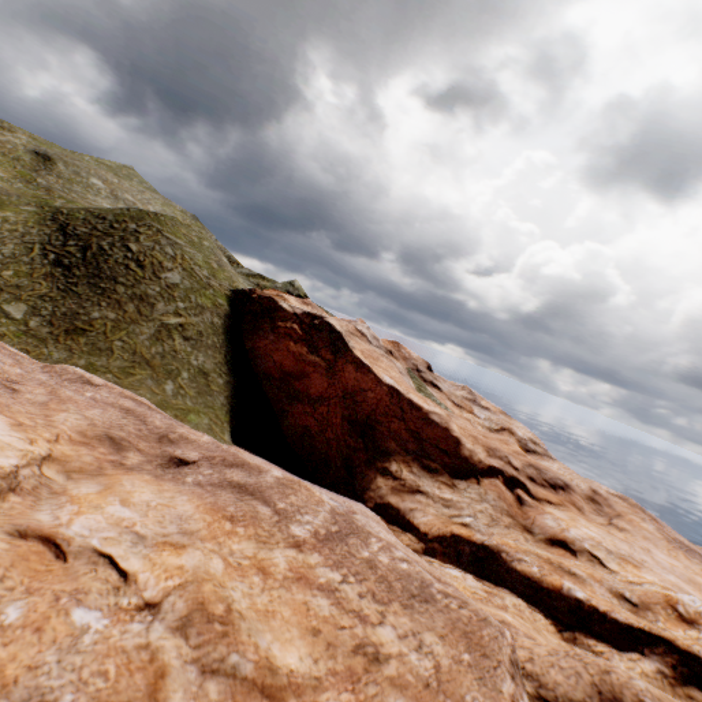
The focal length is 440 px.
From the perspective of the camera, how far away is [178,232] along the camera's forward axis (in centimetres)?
3894

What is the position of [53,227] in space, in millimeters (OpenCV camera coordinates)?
(-22713, -9389, 32583)

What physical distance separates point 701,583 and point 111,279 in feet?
151

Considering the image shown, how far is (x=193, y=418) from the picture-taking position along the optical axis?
87.2ft

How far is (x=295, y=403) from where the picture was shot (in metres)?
32.7

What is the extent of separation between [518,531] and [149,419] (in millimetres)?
24567

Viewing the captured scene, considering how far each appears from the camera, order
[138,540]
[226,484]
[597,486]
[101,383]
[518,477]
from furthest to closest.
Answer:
[597,486] > [518,477] > [101,383] > [226,484] > [138,540]

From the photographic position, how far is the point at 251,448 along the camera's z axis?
1108 inches

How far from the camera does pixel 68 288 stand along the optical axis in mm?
28021

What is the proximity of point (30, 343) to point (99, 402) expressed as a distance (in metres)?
7.47

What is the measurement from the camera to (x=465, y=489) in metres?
31.3

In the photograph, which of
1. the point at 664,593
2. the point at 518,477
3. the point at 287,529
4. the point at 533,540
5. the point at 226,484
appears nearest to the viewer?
the point at 287,529

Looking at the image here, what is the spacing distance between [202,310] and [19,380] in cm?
1573

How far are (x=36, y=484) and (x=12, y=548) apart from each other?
3158mm

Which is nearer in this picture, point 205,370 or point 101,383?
point 101,383

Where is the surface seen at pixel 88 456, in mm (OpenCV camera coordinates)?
(-10337, 4172, 16759)

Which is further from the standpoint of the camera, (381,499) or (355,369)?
(355,369)

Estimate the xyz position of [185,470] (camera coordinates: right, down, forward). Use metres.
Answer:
(-7.02, 5.06, 18.16)

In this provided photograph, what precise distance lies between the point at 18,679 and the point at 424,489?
23.6 m

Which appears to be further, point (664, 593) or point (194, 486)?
point (664, 593)

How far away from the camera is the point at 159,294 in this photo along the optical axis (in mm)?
31558

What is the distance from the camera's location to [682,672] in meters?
20.4

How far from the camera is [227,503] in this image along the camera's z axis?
16810mm
